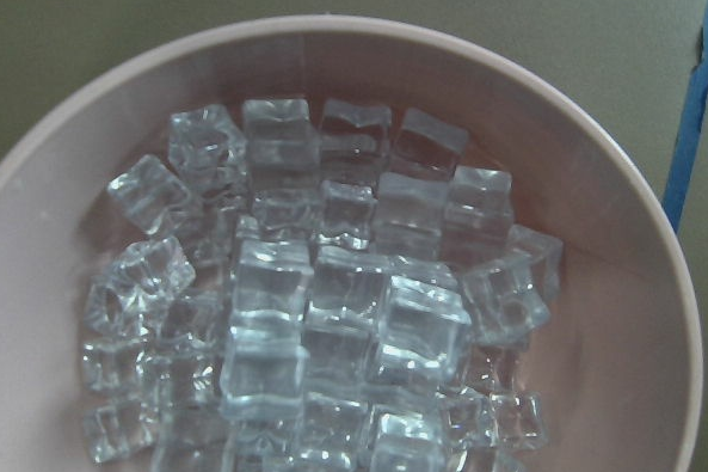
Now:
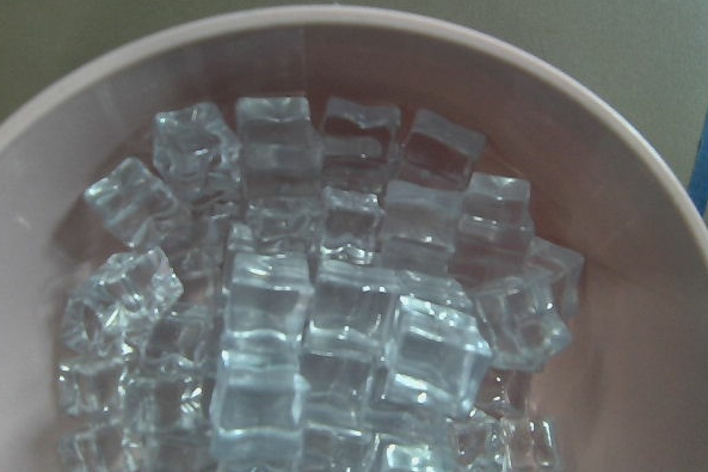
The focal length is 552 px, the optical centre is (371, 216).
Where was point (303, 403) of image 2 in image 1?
[304, 371]
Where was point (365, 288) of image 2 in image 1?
[360, 269]
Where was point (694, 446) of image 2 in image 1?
[661, 411]
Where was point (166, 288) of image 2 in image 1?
[180, 273]
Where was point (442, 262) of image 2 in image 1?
[431, 246]
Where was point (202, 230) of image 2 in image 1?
[212, 221]
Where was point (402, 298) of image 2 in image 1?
[394, 277]
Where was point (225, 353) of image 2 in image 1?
[233, 328]
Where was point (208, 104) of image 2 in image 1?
[217, 106]
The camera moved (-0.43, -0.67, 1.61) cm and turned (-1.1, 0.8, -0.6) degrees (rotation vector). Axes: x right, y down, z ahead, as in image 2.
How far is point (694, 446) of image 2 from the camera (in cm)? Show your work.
Match in image 1: (661, 411)
Lens distortion: small
Without the rotation = (661, 411) rotated by (1.1, -0.8, 0.6) degrees = (647, 401)
Shift in x = 647 - 694 = -47 px
Pixels from centre = 647 - 371 = 276 px
Depth = (focal length · move right - pixels from centre · move ahead) / shift = (552 · (-0.43) - 276 · 1.61) / (-47) = (-237.36 - 444.36) / (-47) = -681.72 / (-47) = 14.5 cm
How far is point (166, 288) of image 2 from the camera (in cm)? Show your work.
Match in image 1: (180, 273)
Lens distortion: small
Without the rotation = (180, 273) rotated by (1.1, -0.8, 0.6) degrees = (171, 261)
Shift in y = 261 - 288 = -27 px
Pixels from centre = 261 - 216 = 45 px
Depth = (focal length · move down - pixels from centre · move ahead) / shift = (552 · (-0.67) - 45 · 1.61) / (-27) = (-369.84 - 72.45) / (-27) = -442.29 / (-27) = 16.4 cm
